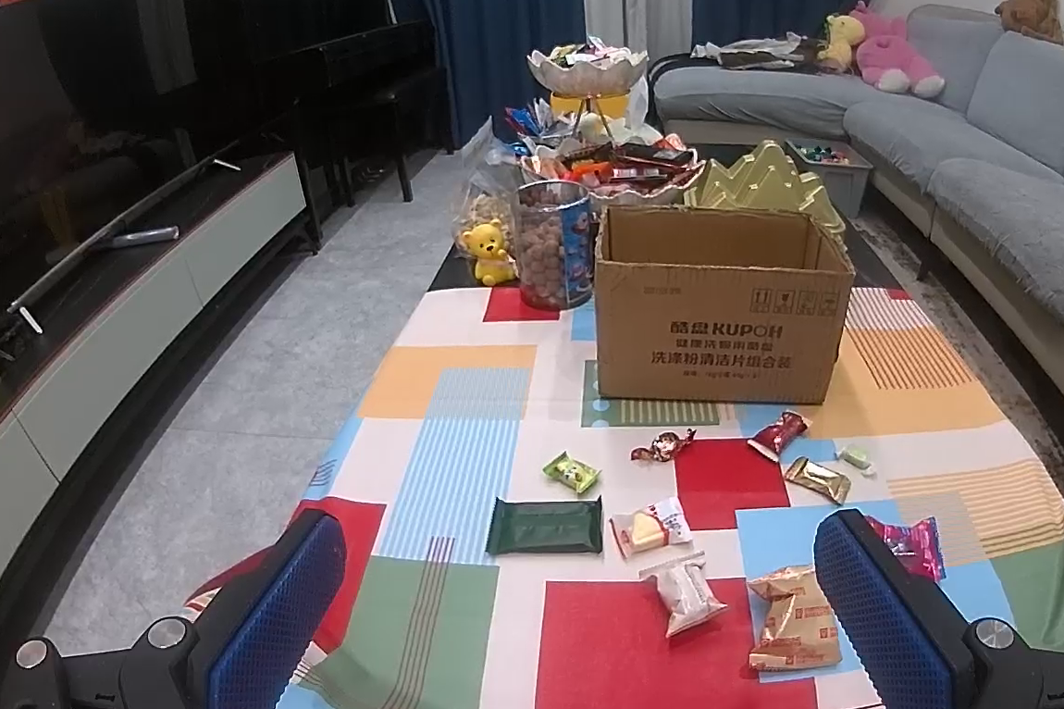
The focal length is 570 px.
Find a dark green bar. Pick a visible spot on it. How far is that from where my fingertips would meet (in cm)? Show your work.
Where the fingertips would meet: pixel (579, 499), depth ≈ 13.1 cm
Dark green bar: pixel (544, 525), depth ≈ 43.9 cm
Forward = object depth − fingertip depth = 43.9 − 13.1 = 30.8 cm
Right of the fingertips ≈ -2.8 cm
Down from the fingertips ≈ 10.4 cm
Straight-line distance = √(forward² + right² + down²) = √(30.8² + (-2.8)² + 10.4²) = 32.6 cm
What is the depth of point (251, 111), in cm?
163.1
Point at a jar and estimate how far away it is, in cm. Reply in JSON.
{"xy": [551, 242], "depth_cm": 66.4}
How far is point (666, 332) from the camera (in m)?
0.514
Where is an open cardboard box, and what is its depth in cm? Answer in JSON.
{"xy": [722, 316], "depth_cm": 49.6}
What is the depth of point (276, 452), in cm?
110.1
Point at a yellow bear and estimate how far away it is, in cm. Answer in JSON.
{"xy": [489, 254], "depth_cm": 75.7}
